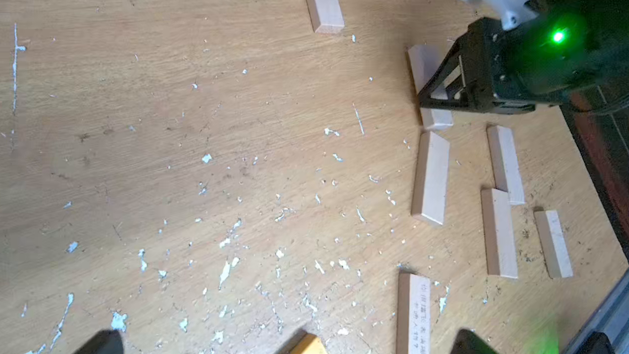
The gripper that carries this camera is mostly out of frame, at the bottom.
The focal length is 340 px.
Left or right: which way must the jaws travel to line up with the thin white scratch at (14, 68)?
Left.

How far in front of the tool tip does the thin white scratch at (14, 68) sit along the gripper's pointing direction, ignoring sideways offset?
16cm.

